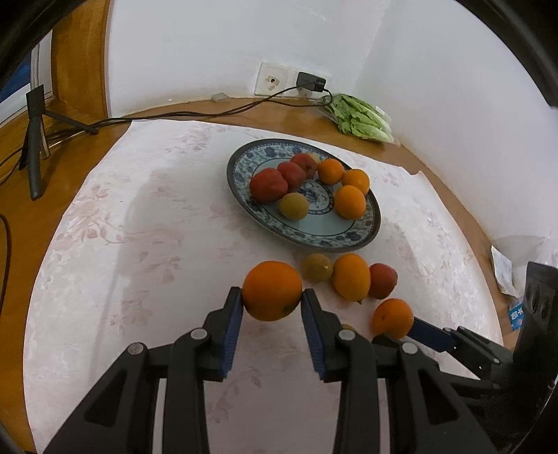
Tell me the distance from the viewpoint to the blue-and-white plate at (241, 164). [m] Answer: Roughly 0.217 meters from the viewpoint.
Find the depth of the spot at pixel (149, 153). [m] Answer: It's 0.214 meters away.
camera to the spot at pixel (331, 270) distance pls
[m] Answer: That's 0.157 meters.
